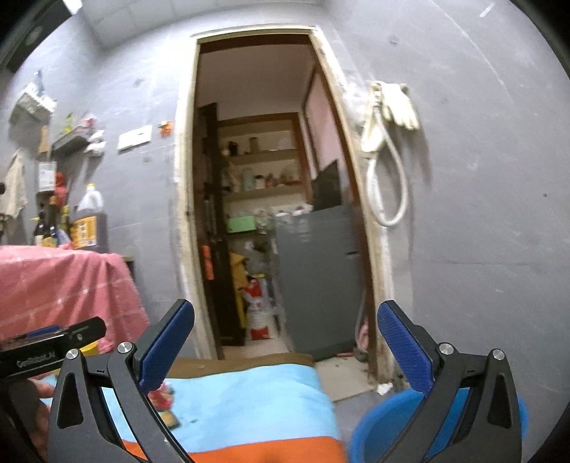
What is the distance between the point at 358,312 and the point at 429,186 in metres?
0.797

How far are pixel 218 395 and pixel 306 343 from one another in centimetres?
99.3

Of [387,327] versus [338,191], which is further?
[338,191]

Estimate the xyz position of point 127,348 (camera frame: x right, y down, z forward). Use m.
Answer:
(-0.059, 0.042, 0.060)

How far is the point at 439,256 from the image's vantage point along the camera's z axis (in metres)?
0.586

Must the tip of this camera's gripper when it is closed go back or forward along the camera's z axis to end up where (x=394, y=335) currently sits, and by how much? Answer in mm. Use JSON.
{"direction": "back", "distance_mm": 42}

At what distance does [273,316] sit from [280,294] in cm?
47.8

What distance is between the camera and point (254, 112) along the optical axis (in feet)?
6.688

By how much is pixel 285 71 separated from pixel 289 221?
4.659 ft

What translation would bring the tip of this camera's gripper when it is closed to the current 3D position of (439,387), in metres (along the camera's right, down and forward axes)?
(0.048, 0.011, -0.086)

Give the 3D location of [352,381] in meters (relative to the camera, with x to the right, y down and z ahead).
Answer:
(0.337, 0.689, 0.849)

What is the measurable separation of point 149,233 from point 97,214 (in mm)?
229

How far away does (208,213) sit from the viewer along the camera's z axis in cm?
154.6

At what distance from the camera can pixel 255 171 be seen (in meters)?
2.087

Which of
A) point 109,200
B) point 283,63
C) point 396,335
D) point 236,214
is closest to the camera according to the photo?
point 396,335

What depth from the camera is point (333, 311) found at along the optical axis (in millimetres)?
1122

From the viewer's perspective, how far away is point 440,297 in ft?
1.906

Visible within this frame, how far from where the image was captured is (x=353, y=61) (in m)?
0.802

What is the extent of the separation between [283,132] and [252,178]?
2.021 feet

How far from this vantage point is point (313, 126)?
1.799 m

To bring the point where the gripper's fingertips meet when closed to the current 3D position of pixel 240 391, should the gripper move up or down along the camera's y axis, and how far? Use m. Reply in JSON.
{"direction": "down", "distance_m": 0.162}

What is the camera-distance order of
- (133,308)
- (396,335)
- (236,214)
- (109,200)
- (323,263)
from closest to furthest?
(396,335) < (133,308) < (109,200) < (323,263) < (236,214)

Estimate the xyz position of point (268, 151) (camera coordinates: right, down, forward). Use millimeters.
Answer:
(-142, -857, 2049)

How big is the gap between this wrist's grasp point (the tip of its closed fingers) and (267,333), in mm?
1593

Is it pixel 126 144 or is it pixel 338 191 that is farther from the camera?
pixel 338 191

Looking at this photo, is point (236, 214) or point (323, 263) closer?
point (323, 263)

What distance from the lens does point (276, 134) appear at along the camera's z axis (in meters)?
2.114
